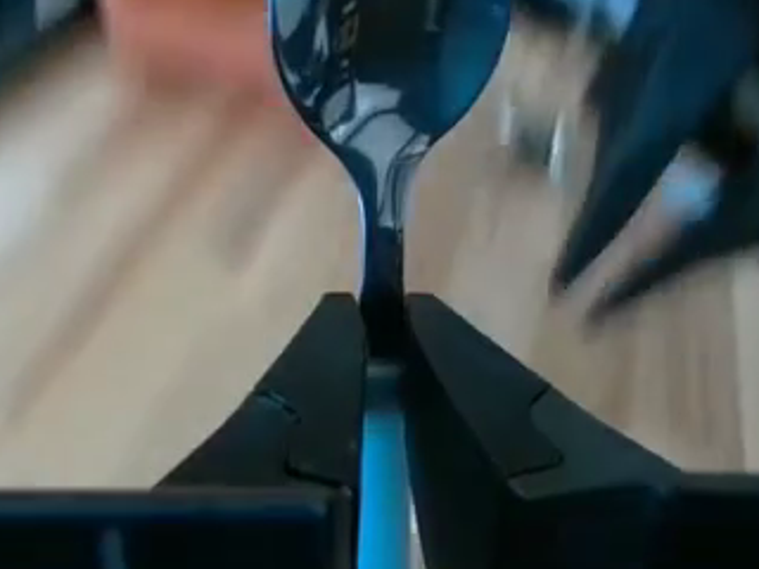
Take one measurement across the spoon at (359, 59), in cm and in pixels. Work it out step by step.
True size ≈ 2.9 cm
Edges: (272, 30), (475, 98)
Apparent size = sqrt((475 - 272)^2 + (98 - 30)^2) = 214 px
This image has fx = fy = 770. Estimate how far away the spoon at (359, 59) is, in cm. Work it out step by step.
Distance from the camera = focal length * true size / apparent size = 770 * 2.9 / 214 = 10.4 cm
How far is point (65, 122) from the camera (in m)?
0.433
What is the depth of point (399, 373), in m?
0.090
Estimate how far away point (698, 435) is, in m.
0.308
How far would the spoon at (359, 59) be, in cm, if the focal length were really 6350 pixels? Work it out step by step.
Distance from the camera = focal length * true size / apparent size = 6350 * 2.9 / 214 = 86.1 cm
